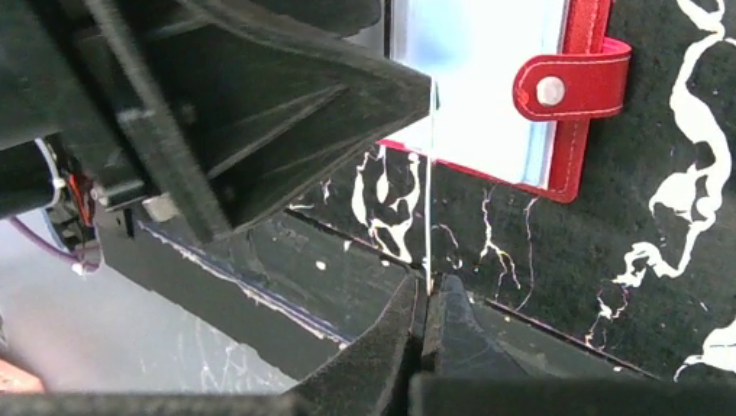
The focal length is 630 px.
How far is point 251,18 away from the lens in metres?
0.157

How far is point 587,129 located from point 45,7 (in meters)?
0.166

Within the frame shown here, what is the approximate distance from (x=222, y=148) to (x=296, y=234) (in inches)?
7.66

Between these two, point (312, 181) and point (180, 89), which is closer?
point (180, 89)

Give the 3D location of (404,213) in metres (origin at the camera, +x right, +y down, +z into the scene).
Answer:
(0.018, 0.003, 0.301)

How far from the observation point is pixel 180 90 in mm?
168

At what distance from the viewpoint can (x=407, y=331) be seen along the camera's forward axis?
0.339 feet

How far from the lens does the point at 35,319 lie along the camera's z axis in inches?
28.47

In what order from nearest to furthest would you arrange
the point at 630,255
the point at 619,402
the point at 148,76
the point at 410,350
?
the point at 619,402 < the point at 410,350 < the point at 148,76 < the point at 630,255

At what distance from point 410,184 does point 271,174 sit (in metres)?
0.109

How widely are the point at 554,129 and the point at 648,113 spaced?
0.034 metres

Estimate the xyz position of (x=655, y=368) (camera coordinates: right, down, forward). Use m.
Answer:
(0.115, 0.064, 0.236)

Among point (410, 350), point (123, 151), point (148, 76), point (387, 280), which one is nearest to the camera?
point (410, 350)

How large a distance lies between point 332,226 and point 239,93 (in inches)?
6.75

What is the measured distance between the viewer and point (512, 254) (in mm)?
266

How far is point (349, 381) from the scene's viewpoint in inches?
3.26

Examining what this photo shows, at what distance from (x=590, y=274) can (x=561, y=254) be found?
0.047 feet

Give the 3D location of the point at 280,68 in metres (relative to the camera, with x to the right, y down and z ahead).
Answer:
(-0.023, -0.037, 0.174)

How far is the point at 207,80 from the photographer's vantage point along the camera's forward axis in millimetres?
169

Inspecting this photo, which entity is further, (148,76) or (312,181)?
(312,181)

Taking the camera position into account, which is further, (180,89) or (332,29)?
(332,29)

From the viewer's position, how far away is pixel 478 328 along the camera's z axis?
104mm

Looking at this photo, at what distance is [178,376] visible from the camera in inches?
20.93
